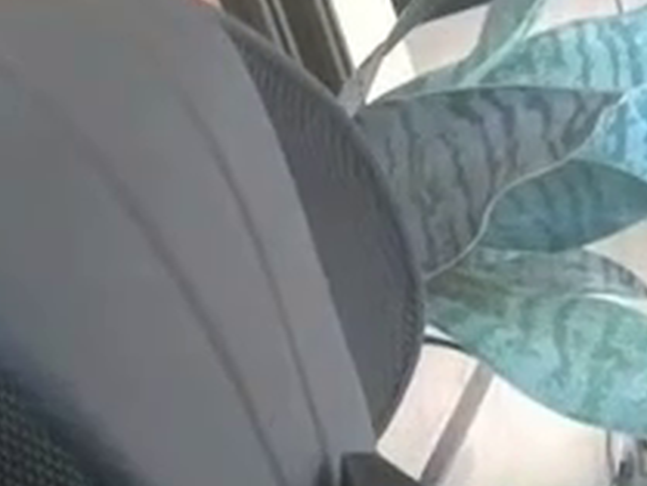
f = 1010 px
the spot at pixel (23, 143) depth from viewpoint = 3.0 in
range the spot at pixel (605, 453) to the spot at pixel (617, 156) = 147.1 in
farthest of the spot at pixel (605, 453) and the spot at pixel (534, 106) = The spot at pixel (605, 453)
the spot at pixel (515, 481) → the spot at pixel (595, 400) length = 115.7 in
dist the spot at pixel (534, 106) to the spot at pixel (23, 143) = 8.5 in
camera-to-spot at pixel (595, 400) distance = 11.5 in
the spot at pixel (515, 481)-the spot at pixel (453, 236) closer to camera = The spot at pixel (453, 236)
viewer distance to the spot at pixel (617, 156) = 10.5 in
